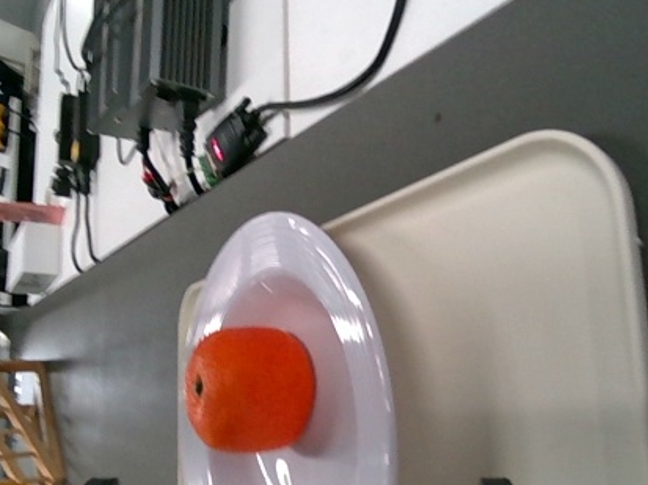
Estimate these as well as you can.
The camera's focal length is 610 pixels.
The distance from the camera to the plate seen at [292, 259] is 31.0 cm.
For the orange seen at [250, 388], the width is 6.6 cm.
The orange seen at [250, 388] has a depth from the camera of 29.8 cm.
